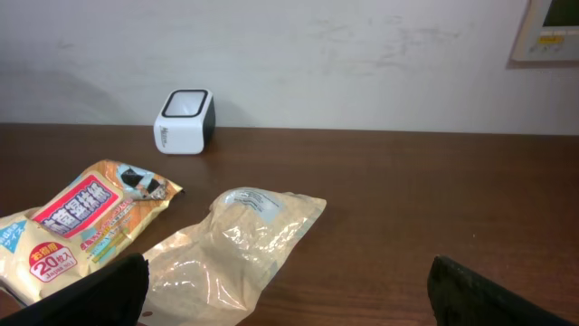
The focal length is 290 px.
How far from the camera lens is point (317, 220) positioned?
0.370 meters

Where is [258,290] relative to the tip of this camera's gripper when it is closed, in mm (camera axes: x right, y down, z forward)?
(-27, 88, 185)

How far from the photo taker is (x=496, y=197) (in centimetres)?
40.3

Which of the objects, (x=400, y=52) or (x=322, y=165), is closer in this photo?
(x=322, y=165)

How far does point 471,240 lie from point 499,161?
0.234 meters

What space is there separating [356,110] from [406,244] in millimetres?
334

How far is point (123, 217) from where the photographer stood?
34.2cm

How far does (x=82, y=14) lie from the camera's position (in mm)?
567

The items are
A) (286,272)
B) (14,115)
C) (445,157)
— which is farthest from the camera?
(14,115)

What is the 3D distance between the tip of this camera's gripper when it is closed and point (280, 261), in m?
0.227

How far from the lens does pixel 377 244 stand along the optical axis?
331 millimetres

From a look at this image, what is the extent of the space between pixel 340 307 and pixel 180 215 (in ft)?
0.767

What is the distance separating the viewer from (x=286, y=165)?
0.495m

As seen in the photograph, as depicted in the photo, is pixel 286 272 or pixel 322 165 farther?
pixel 322 165

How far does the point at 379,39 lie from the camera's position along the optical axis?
20.75 inches

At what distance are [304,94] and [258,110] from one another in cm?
10.4

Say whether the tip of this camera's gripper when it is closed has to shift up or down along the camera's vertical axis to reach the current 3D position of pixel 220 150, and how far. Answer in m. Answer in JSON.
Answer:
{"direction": "up", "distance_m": 0.055}

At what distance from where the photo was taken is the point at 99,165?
0.368 meters

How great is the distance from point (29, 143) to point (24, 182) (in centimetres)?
18.2

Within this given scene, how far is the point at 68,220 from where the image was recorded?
0.312m

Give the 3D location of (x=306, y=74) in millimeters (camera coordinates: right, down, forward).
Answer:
(38, -171, 576)

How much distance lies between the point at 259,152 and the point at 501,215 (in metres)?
0.374

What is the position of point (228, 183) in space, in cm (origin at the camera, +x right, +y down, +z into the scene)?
(-9.0, 3.3, 45.1)

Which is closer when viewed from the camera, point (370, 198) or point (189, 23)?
point (370, 198)

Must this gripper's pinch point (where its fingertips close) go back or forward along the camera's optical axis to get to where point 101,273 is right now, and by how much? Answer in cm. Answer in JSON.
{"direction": "back", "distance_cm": 2.0}

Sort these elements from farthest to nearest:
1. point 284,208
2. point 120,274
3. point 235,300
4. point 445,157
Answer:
point 445,157 → point 284,208 → point 235,300 → point 120,274

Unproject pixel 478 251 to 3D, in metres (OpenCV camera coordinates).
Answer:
(0.210, 0.098, 0.319)
